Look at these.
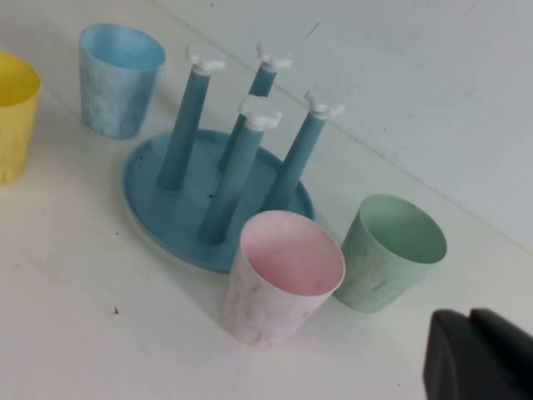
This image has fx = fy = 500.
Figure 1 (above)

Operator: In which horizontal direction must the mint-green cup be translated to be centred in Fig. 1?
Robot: Left
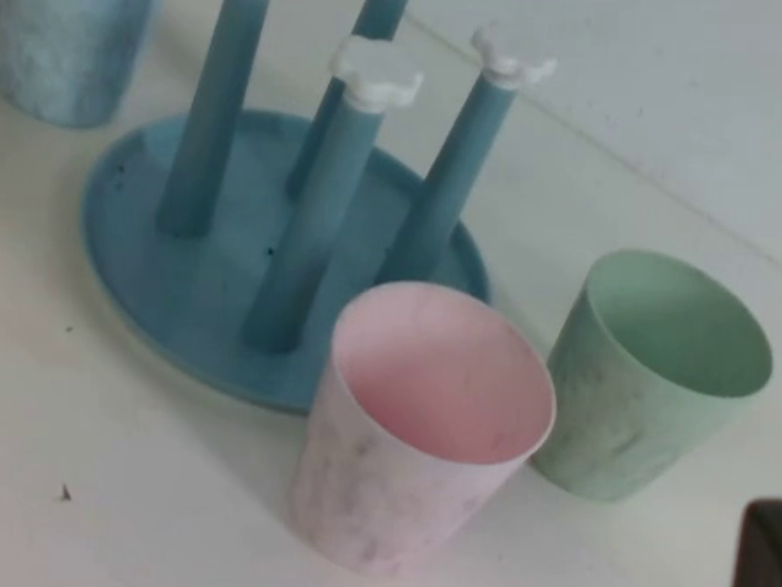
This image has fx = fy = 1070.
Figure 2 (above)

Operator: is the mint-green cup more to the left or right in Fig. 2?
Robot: Right
